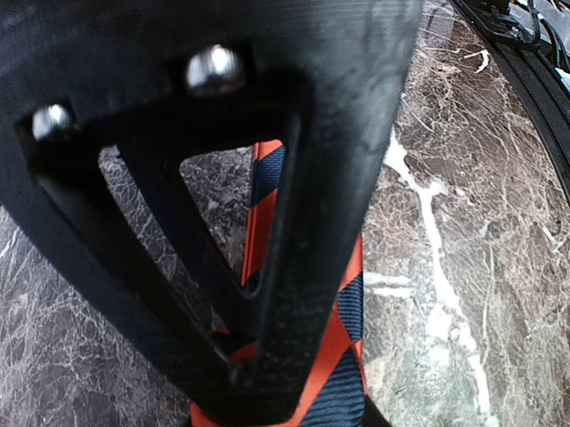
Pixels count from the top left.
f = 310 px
Is the camera closer to the spot at x=171, y=239 than to the spot at x=424, y=201?
Options: Yes | No
Yes
Quick one: depth of the spot at x=527, y=281?
Options: 17 cm | 10 cm
10 cm
Give me the range from the camera to the spot at x=502, y=278.
Options: 16 cm | 11 cm | 24 cm
11 cm
Compare the depth of the spot at x=24, y=116 and the spot at x=50, y=301; which is closer to the camera?
Options: the spot at x=50, y=301 | the spot at x=24, y=116
the spot at x=24, y=116
